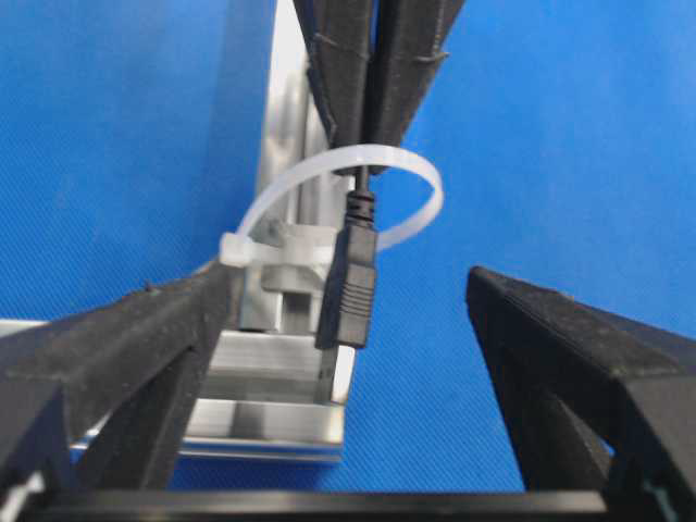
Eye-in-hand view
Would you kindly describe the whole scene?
A pair of dark fingers reaches down from the top, holding a thin cable with a black connector on its end. Behind it are silvery metal bars and a curved, translucent white strip, all against a blue background. Two dark gripper fingers are blurred in the lower left and lower right.
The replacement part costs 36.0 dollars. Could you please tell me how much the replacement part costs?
The replacement part costs 36.0 dollars.
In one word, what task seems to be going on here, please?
Cabling
At what distance from the camera does the plug located at 350,285 appear, in centimeters? Format: JSON
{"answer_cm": 14}
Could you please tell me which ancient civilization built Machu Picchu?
The Inca
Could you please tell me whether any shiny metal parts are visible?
Yes, there are.
From where this photo was taken, how far away is the surface at 377,423, in centimeters? Format: JSON
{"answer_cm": 20}
